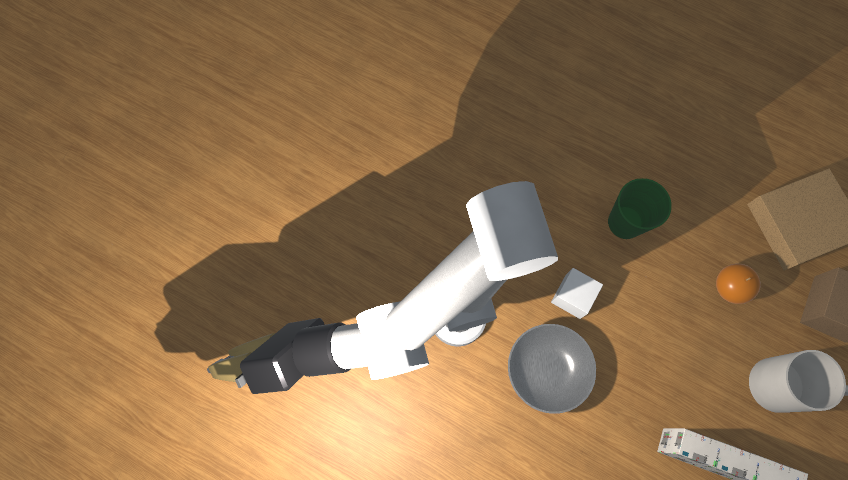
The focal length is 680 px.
Say the depth of the cup at [639, 208]. I need it in cm. Round it.
~116cm
Which has the larger distance to the camera, the mug at [804, 379] or the surface at [422, 290]?
the mug at [804, 379]
How far do you reckon the block at [577, 293] is from the surface at [408, 271] (cm)? Round it.
~28cm
What's the camera's distance to the surface at [54, 120] (cm)? Round it.
~121cm
What's the distance from my viewpoint to the box at [803, 218] (cm)? Round it.
~113cm
So how far away from us is the block at [577, 293] in this picture (cm)? Round it.
~108cm
I'd like the distance from the camera to the surface at [430, 345]. I need it in cm. Round it.
~111cm
Checking: how far is the box at [803, 218] from the cup at [639, 208] (cm)? Round it.
~27cm
